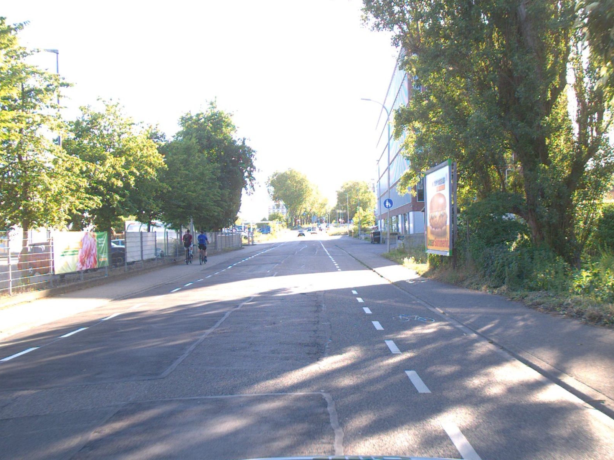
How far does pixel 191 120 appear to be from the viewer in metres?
55.1

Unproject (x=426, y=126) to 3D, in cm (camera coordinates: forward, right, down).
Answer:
(2243, 438, -361)

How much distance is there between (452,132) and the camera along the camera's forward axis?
20167 mm

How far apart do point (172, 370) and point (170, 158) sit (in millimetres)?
27304

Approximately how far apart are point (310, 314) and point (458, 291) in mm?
5676

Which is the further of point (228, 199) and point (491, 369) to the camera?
point (228, 199)

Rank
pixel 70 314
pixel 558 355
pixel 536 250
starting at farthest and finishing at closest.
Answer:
pixel 536 250 → pixel 70 314 → pixel 558 355

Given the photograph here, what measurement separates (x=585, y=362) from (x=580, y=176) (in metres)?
13.1

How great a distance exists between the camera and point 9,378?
7046mm

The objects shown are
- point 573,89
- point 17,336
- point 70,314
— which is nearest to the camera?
point 17,336

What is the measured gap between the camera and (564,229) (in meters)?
19.7

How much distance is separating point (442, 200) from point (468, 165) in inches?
54.4

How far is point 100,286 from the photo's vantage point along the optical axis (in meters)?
22.3

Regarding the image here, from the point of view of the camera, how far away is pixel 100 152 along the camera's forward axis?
25463 mm

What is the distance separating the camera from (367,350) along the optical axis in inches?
322

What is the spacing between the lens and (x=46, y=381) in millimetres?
6833

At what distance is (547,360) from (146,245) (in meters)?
24.6

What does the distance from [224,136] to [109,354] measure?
4665cm

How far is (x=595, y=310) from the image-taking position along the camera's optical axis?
9830 millimetres

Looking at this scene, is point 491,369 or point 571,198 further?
point 571,198

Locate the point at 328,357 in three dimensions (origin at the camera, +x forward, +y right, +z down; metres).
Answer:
(7.58, 0.27, 1.49)

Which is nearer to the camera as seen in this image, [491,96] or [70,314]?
[70,314]

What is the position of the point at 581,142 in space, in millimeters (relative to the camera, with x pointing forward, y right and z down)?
(19510, 8769, -2688)
